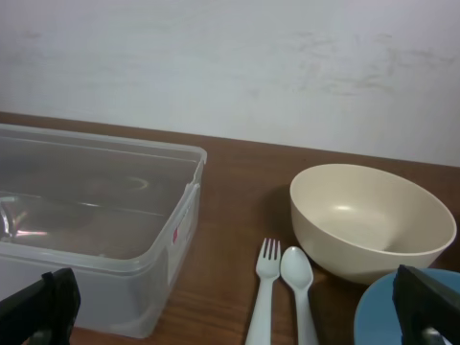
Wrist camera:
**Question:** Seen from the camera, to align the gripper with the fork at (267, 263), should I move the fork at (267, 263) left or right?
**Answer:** Left.

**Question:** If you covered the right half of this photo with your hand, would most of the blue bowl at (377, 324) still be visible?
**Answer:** No.

